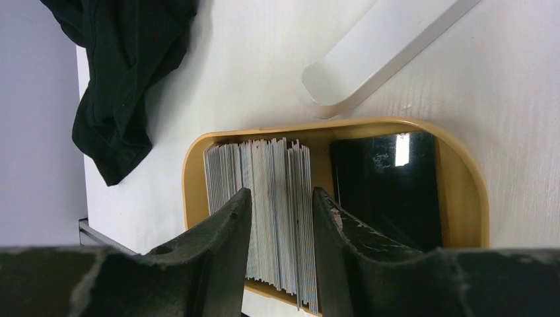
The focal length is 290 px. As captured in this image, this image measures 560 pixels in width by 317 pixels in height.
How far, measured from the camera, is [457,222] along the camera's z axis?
0.431 feet

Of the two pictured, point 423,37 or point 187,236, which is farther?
point 423,37

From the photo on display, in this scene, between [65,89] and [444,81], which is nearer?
[444,81]

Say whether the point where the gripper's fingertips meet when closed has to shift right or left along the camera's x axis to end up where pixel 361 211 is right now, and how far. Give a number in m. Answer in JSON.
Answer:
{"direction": "right", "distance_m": 0.043}

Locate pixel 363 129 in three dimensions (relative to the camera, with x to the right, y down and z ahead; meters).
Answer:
(0.041, -0.015, 0.147)

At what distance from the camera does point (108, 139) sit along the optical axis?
320mm

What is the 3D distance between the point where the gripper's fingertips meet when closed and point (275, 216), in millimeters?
18

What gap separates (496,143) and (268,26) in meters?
0.162

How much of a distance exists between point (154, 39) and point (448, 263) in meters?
0.249

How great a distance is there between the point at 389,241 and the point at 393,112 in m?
0.098

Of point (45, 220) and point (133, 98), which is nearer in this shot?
point (133, 98)

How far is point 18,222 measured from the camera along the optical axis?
42.3 cm

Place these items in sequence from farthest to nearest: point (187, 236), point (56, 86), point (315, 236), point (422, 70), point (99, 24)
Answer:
point (56, 86), point (99, 24), point (422, 70), point (315, 236), point (187, 236)

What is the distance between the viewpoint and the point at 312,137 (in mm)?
163

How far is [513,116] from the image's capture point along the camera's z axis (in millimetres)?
128

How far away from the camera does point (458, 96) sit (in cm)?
14.0

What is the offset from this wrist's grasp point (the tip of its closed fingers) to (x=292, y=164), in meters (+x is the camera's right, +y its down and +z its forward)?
(0.006, -0.016, 0.003)

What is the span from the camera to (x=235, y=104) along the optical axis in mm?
236

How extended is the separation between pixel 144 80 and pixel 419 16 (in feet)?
0.676

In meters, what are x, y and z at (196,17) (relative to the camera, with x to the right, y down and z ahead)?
(-0.080, -0.129, 0.257)

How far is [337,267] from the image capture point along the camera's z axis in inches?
2.99

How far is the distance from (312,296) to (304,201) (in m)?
0.053

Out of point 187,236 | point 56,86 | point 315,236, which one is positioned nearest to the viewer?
point 187,236

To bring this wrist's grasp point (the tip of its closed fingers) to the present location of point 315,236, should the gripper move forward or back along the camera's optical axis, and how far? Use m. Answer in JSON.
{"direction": "back", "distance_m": 0.023}

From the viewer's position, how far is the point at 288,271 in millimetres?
160

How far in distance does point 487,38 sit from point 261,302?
0.234 m

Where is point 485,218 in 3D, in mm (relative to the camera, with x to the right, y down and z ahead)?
(84, 25, 119)
